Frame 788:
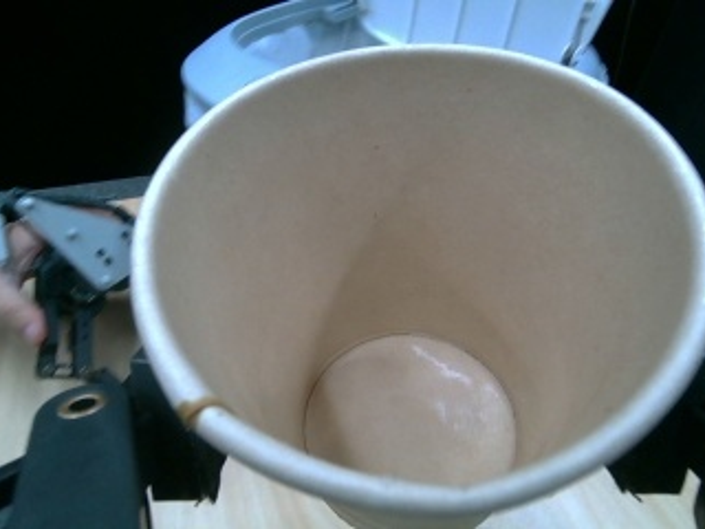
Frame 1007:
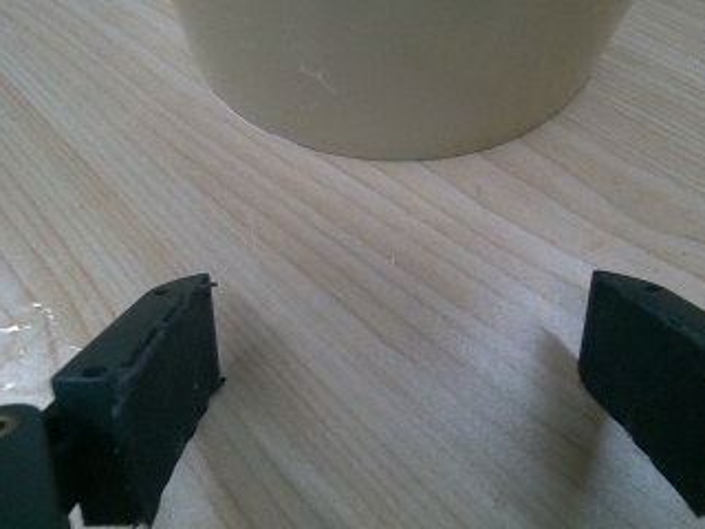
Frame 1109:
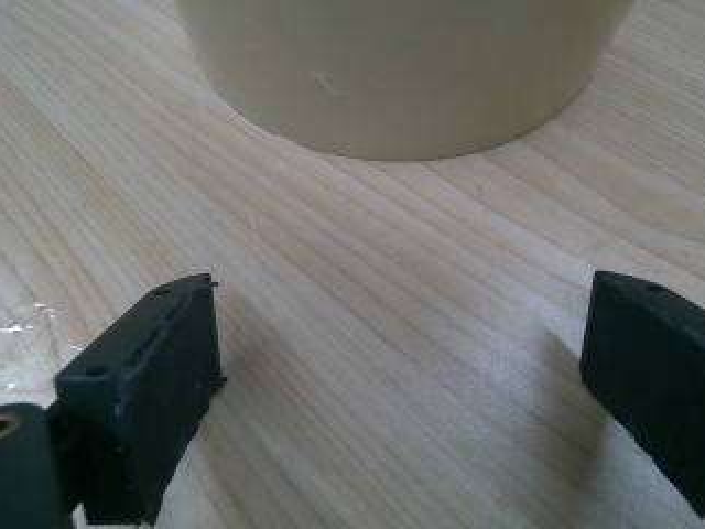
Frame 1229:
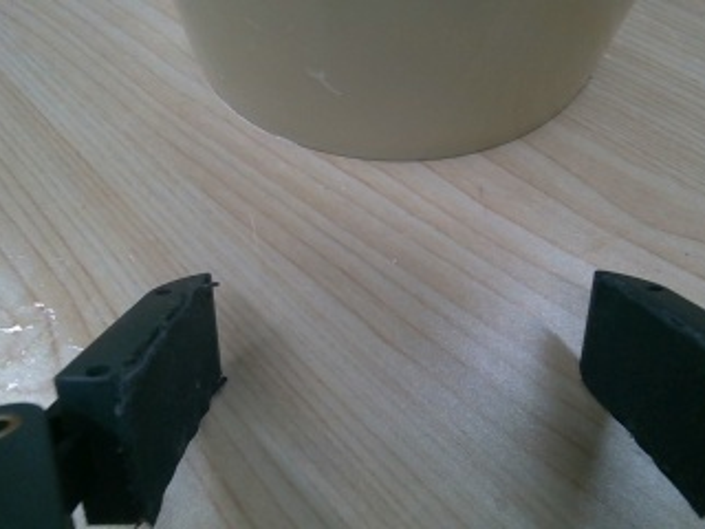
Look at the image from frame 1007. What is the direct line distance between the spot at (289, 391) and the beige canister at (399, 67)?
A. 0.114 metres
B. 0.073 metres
B.

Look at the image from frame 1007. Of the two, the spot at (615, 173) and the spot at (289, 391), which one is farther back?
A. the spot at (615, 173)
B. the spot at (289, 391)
A.

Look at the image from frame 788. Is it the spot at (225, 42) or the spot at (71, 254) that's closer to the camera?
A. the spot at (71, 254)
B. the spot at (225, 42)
B.

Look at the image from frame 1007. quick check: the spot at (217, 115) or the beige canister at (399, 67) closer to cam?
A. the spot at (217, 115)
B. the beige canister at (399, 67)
B.

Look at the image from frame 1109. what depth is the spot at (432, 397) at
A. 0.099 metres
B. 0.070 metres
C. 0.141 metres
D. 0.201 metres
A.

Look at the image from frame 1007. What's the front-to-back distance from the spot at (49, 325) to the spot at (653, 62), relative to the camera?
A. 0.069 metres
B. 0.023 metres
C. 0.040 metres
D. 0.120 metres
C.

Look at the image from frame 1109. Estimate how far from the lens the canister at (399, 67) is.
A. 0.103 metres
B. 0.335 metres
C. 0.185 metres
A.

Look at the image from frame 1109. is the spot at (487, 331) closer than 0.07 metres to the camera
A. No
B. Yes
A.

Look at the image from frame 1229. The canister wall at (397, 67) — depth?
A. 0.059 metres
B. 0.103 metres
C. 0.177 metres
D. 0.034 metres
B.

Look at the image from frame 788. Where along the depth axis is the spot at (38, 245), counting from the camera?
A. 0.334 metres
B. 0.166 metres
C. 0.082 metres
A.

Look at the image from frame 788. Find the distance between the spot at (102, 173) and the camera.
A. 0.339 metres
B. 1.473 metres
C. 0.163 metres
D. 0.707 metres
B.

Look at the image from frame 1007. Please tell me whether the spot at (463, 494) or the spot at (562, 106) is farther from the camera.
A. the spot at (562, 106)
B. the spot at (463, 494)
A.

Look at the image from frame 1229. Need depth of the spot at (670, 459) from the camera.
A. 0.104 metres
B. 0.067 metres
B.

